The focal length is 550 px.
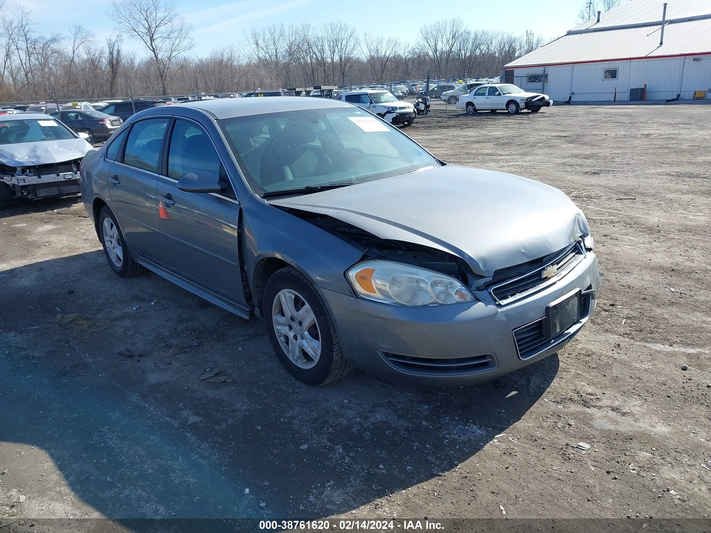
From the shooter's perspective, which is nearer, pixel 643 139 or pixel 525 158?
pixel 525 158

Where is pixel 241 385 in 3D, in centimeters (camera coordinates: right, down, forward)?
(-76, 79, 364)

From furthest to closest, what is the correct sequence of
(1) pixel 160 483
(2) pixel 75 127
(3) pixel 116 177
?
(2) pixel 75 127, (3) pixel 116 177, (1) pixel 160 483

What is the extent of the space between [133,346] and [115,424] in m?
1.12

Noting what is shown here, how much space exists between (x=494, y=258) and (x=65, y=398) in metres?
2.88

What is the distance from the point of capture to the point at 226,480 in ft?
9.02

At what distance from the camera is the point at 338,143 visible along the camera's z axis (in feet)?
13.9

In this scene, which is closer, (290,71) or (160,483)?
(160,483)

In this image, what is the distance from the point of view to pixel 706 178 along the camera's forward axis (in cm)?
945

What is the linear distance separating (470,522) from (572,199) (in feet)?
22.6

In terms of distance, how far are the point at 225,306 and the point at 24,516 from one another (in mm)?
1847

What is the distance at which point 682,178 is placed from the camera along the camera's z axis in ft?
31.6

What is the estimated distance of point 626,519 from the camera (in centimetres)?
236

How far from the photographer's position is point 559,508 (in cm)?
245

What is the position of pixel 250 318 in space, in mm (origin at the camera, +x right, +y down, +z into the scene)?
(-799, 397, 4180)

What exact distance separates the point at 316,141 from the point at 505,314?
2087mm

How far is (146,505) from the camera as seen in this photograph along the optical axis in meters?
2.62

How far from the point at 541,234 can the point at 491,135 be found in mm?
17456

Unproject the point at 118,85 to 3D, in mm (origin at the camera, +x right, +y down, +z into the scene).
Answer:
(-23964, -18276, 55344)

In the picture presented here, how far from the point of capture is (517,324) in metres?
2.86

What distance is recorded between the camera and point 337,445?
2.98 m

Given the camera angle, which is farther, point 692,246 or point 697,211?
point 697,211

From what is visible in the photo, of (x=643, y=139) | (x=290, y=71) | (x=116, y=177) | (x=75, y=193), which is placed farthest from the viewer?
(x=290, y=71)
